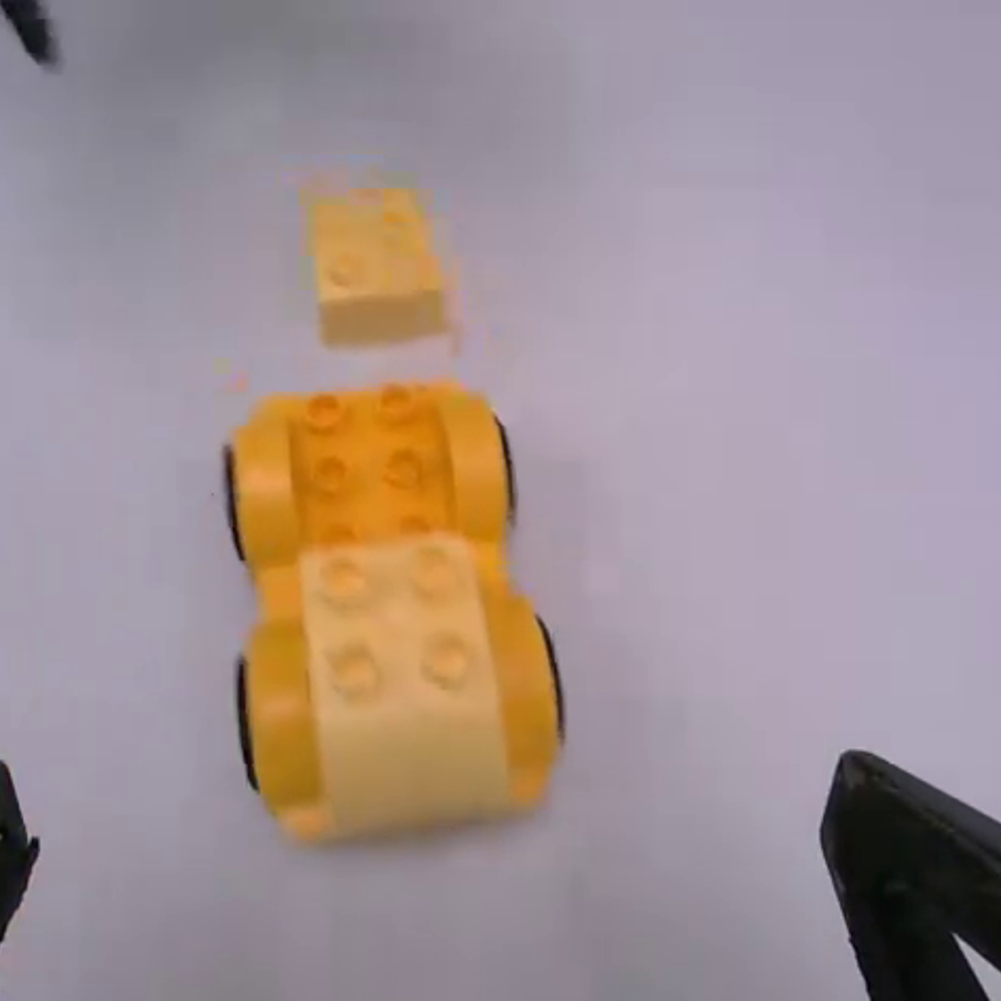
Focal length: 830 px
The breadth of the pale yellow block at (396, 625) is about 0.031 m.
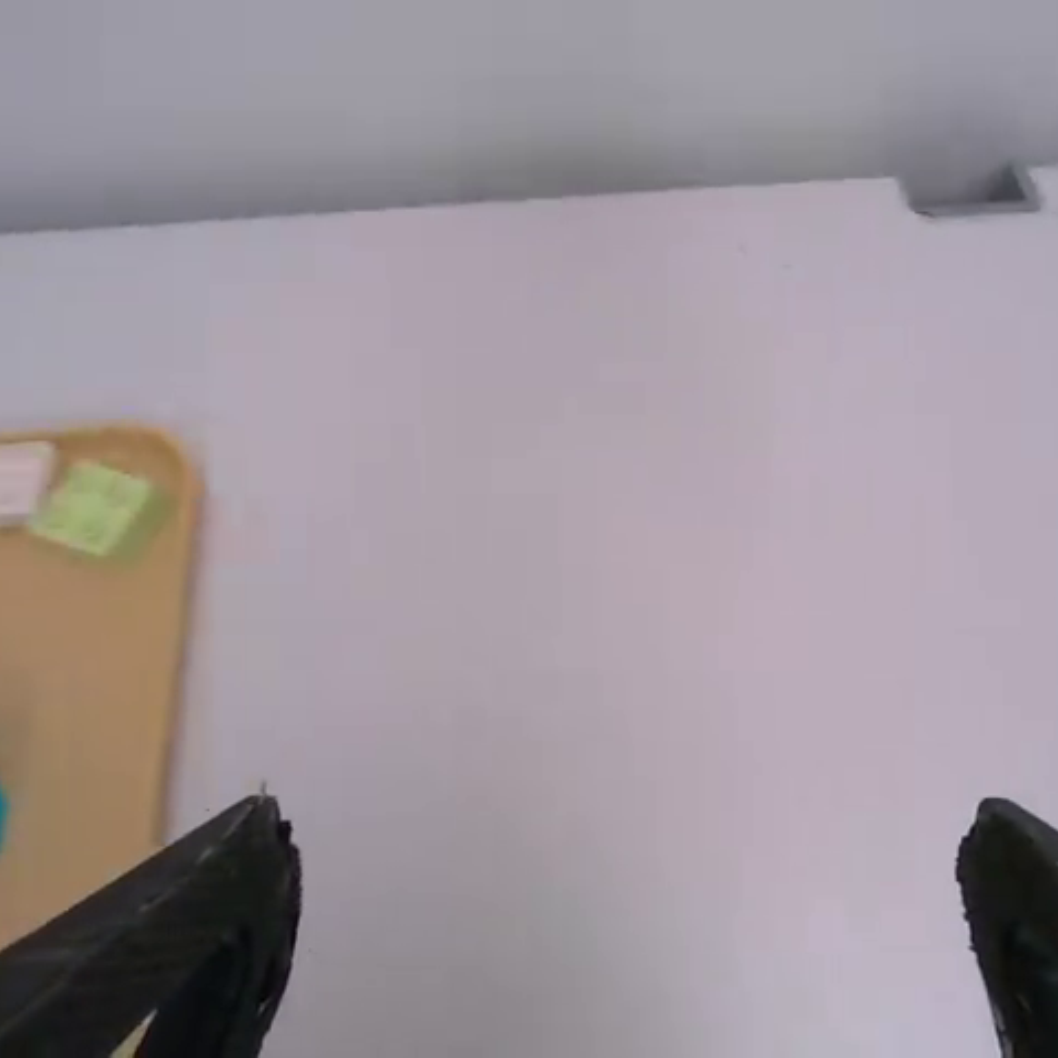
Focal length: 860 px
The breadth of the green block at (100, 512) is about 0.037 m.
